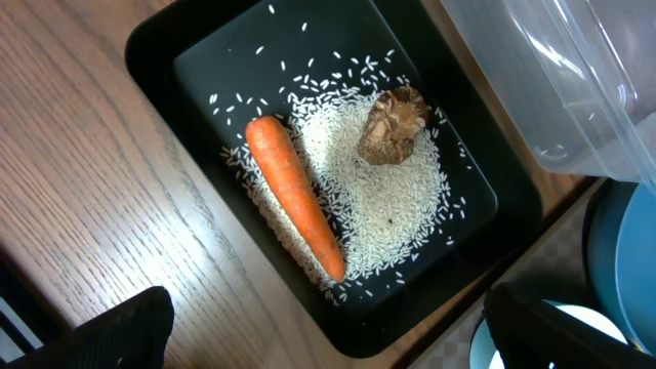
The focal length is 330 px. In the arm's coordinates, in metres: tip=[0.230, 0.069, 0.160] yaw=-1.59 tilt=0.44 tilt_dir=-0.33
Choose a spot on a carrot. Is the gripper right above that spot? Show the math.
Carrot: pixel (270, 142)
Spot straight below the gripper: (299, 223)
Gap right in the image ≈ -0.021 m
Gap up in the image ≈ 0.057 m
Image right, in the arm's axes = (cos(yaw), sin(yaw)) = (cos(-1.59), sin(-1.59)) = (-0.019, -1.000)
Image up, in the arm's axes = (-sin(yaw), cos(yaw)) = (1.000, -0.019)
Move = gap right · image right + gap up · image up = -0.021 · (-0.019, -1.000) + 0.057 · (1.000, -0.019) = (0.057, 0.020) m
New position = tip + move = (0.230, 0.069) + (0.057, 0.020) = (0.287, 0.089) m
Length of the move = √(0.057² + 0.020²) = 0.060 m
Lined up (within 0.02 m)? 0.060 ≥ 0.02, so no
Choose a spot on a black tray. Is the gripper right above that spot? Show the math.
Black tray: pixel (190, 60)
Spot straight below the gripper: (299, 223)
Gap right in the image ≈ -0.081 m
Gap up in the image ≈ 0.118 m
Image right, in the arm's axes = (cos(yaw), sin(yaw)) = (cos(-1.59), sin(-1.59)) = (-0.019, -1.000)
Image up, in the arm's axes = (-sin(yaw), cos(yaw)) = (1.000, -0.019)
Move = gap right · image right + gap up · image up = -0.081 · (-0.019, -1.000) + 0.118 · (1.000, -0.019) = (0.120, 0.079) m
New position = tip + move = (0.230, 0.069) + (0.120, 0.079) = (0.350, 0.148) m
Length of the move = √(0.120² + 0.079²) = 0.144 m
Lined up (within 0.02 m)? 0.144 ≥ 0.02, so no
